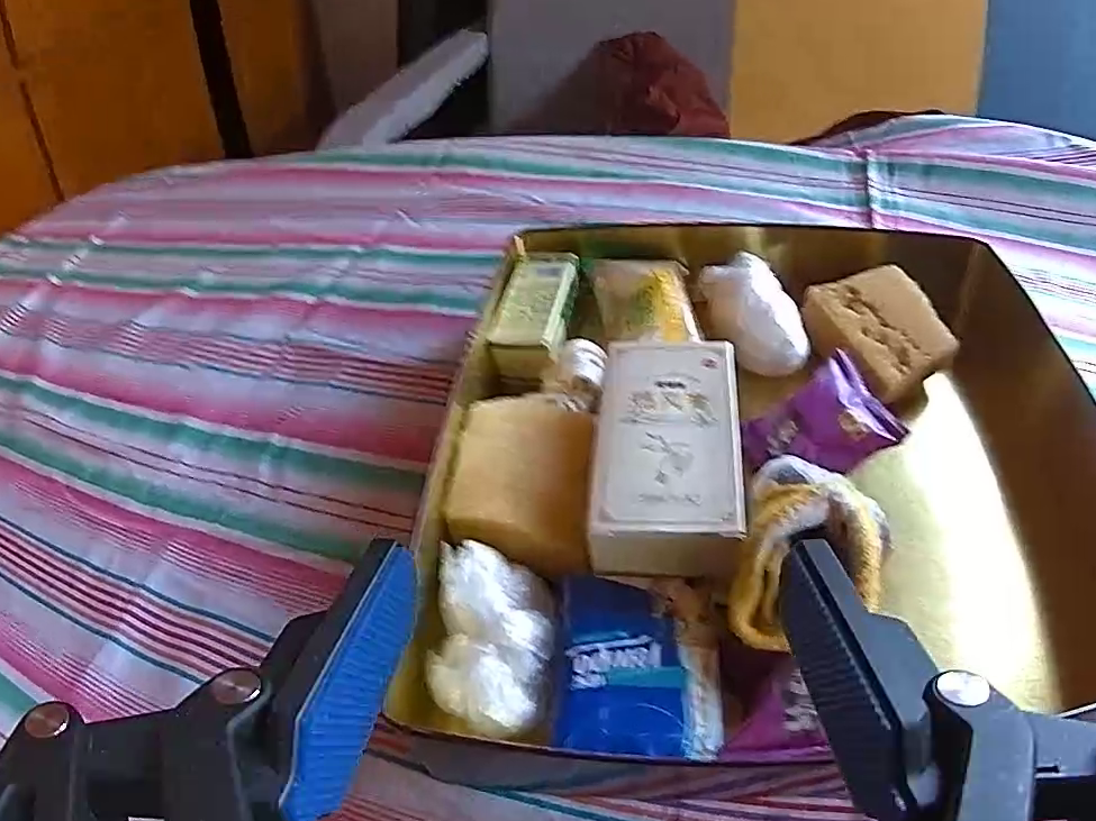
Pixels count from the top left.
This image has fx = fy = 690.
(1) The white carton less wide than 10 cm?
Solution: yes
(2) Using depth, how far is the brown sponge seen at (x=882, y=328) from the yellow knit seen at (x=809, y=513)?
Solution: roughly 14.6 cm
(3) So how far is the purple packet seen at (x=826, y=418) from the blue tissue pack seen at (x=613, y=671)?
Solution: roughly 13.3 cm
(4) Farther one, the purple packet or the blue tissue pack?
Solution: the purple packet
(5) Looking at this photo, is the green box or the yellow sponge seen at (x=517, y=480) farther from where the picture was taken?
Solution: the green box
